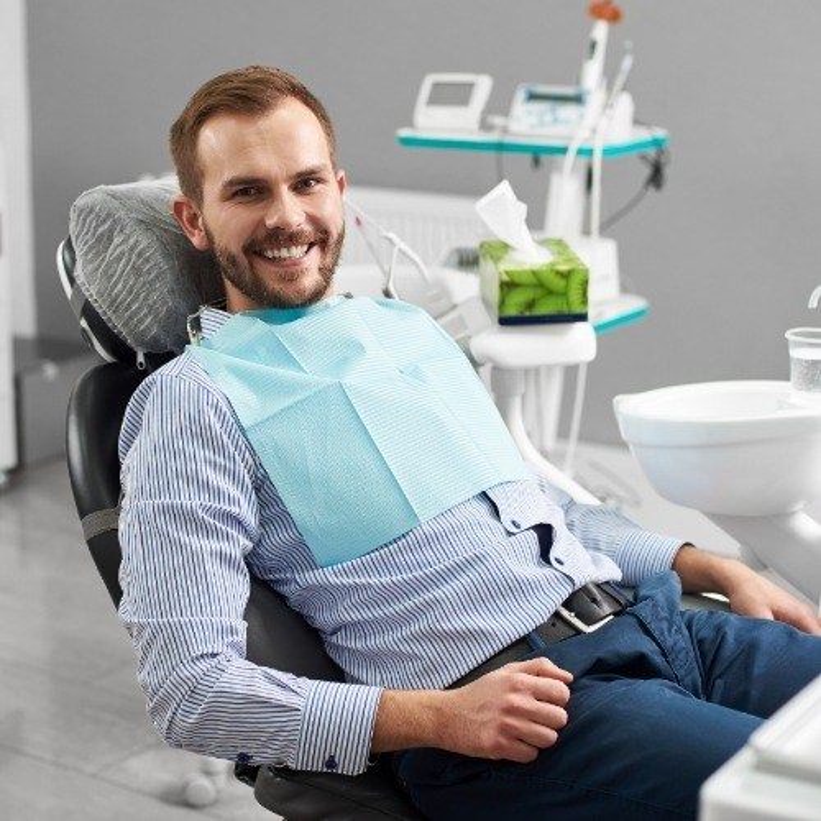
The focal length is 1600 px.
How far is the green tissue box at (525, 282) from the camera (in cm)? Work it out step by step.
Opposite edges: (479, 281), (589, 281)
Actual size ≈ 14.1 cm
Apparent size = 589 - 479 = 110 px
Depth = focal length * actual size / apparent size = 1600 * 14.1 / 110 = 205.1 cm
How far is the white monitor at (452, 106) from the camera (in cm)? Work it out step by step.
Opposite edges: (415, 101), (488, 101)
Actual size ≈ 14.4 cm
Apparent size = 488 - 415 = 73 px
Depth = focal length * actual size / apparent size = 1600 * 14.4 / 73 = 315.6 cm
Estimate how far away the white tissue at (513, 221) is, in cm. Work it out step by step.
Opposite edges: (490, 190), (543, 263)
Actual size ≈ 11.6 cm
Apparent size = sqrt((543 - 490)^2 + (263 - 190)^2) = 90 px
Depth = focal length * actual size / apparent size = 1600 * 11.6 / 90 = 206.2 cm
